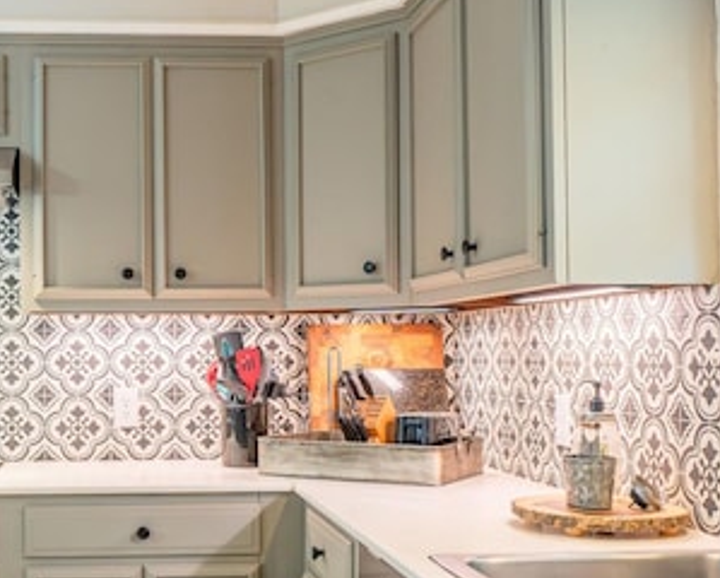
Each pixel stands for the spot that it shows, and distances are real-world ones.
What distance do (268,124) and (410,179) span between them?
521mm

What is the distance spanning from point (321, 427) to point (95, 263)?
910 millimetres

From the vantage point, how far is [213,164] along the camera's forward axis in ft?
10.0

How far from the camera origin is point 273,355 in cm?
333

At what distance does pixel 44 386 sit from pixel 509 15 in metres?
1.90

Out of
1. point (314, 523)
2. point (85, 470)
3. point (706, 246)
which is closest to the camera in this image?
point (706, 246)

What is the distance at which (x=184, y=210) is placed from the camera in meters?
3.04

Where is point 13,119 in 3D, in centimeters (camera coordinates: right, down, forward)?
(-104, -51, 298)

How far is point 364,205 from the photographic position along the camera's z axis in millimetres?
2973

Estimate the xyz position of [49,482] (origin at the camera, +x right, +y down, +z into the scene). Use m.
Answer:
(-0.87, 0.54, 2.72)

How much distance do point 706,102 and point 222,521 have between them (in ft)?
5.13

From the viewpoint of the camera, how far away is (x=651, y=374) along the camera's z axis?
86.4 inches

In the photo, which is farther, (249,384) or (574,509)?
(249,384)

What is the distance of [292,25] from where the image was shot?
10.1ft

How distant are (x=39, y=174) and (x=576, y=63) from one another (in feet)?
5.47

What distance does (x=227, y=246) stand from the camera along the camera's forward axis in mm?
3056

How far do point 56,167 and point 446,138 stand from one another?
1.18m

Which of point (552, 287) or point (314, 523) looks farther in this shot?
point (314, 523)

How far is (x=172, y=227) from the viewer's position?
3029mm

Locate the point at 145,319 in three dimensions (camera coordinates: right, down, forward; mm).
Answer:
(-706, 99, 3265)

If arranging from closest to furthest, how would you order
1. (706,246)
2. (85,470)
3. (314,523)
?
(706,246)
(314,523)
(85,470)

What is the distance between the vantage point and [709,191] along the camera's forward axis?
2.00 metres

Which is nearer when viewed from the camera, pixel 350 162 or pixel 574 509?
pixel 574 509
